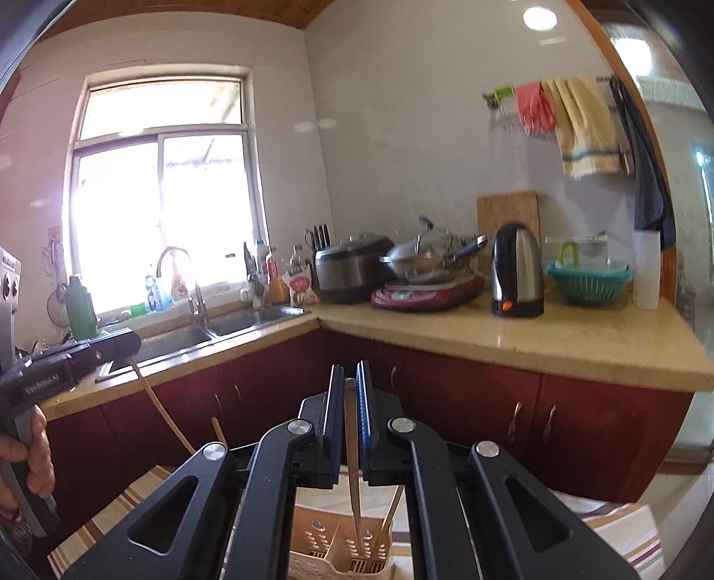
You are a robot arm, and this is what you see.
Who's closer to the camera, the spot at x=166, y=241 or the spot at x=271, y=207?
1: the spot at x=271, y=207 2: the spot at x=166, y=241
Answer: 2
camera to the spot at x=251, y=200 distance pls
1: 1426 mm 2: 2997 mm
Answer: 1
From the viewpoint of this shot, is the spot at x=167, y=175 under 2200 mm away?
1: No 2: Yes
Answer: 2
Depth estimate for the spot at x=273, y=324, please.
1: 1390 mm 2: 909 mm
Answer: 2
